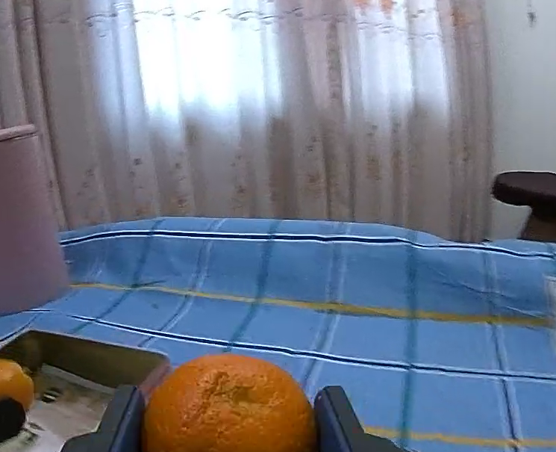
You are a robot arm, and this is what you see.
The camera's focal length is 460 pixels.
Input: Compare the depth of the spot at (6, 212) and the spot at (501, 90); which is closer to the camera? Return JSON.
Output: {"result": "spot at (6, 212)"}
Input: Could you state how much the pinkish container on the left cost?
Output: I cannot tell the price of the container from a photograph.
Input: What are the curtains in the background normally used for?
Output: Curtains are normally used to cover a window, blocking light and providing privacy.
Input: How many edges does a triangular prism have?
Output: A triangular prism has nine edges.
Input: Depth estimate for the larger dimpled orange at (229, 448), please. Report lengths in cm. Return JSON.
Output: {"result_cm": 9.2}
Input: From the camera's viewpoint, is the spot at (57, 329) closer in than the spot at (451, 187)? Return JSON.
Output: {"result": true}
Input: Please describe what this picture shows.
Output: The picture shows an orange between the dark fingers of a gripper, above a blue checked cloth, with a tray and a pinkish container to the left and light, patterned curtains behind.
